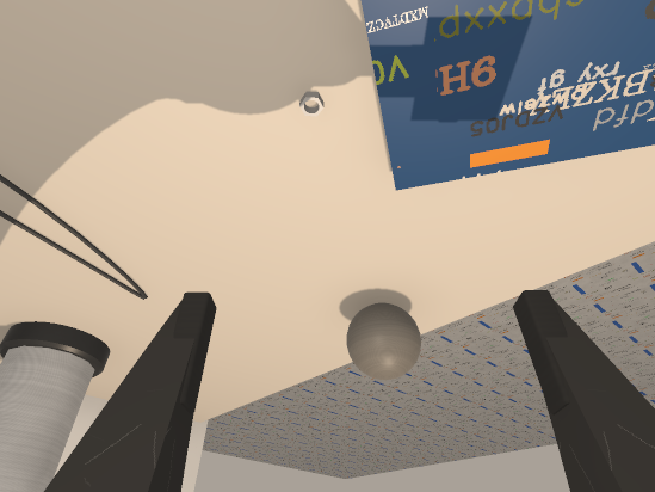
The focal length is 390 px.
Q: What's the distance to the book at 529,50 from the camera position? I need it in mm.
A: That's 148 millimetres.
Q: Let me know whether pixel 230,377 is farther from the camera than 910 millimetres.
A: no
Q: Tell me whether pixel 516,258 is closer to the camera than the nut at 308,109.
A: no
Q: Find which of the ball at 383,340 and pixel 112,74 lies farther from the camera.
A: My answer is the ball at 383,340.
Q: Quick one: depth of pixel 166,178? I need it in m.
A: The camera is 0.219 metres from pixel 166,178.
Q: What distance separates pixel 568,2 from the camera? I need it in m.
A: Roughly 0.135 metres.
